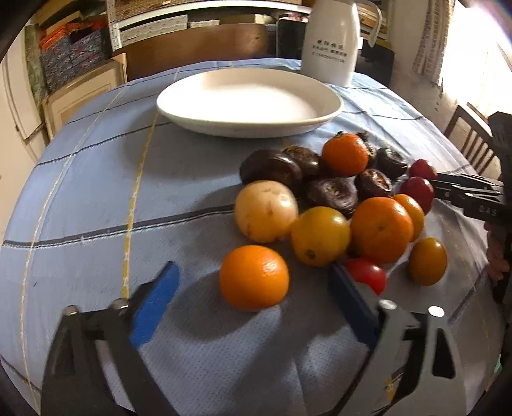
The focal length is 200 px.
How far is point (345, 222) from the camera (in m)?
0.109
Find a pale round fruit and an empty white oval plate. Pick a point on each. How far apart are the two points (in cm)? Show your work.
Pale round fruit: pixel (265, 210), depth: about 11.4 cm
Empty white oval plate: pixel (250, 101), depth: about 25.8 cm
Gap in the image plane: about 16.1 cm
Depth gap = 25.8 - 11.4 = 14.4 cm
Straight-line distance = sqrt(gap in the image plane^2 + depth gap^2) = sqrt(16.1^2 + 14.4^2) = 21.6 cm
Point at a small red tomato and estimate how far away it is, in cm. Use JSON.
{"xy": [366, 276], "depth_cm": 9.3}
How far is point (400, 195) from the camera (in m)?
0.127
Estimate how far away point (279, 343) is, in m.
0.093
